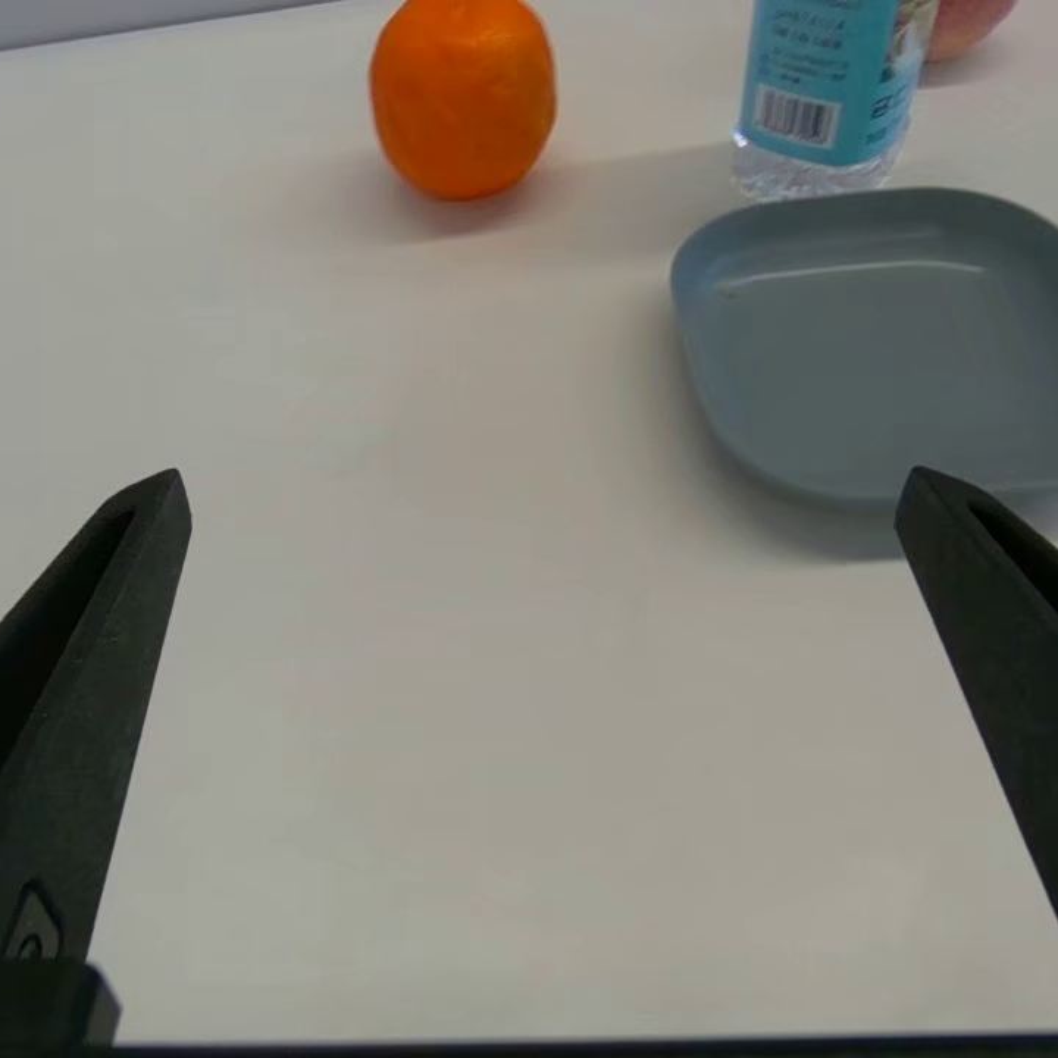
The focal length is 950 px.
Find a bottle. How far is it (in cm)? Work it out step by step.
Position in the image: (839, 49)
Endpoints: (742, 100), (911, 100)
Size in the image = 911 - 742 = 169 px
Actual size: about 5.9 cm
Distance = focal length * actual size / size in the image = 950 * 5.9 / 169 = 33.2 cm
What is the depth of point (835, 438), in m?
0.298
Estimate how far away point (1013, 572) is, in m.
0.100
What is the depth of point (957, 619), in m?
0.109
